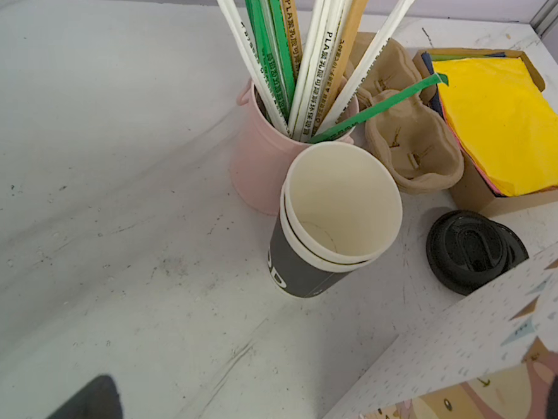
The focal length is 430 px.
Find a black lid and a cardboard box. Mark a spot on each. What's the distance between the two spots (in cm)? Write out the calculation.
Black lid: pixel (474, 248), depth ≈ 44.8 cm
Cardboard box: pixel (474, 198), depth ≈ 48.3 cm
Difference across the image ≈ 4.7 cm
Depth difference = 48.3 - 44.8 = 3.5 cm
Distance = √(difference across the image² + depth difference²) = √(4.7² + 3.5²) = 5.9 cm
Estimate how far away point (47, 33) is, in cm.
43.2
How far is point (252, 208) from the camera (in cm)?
41.2
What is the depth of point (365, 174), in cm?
33.5
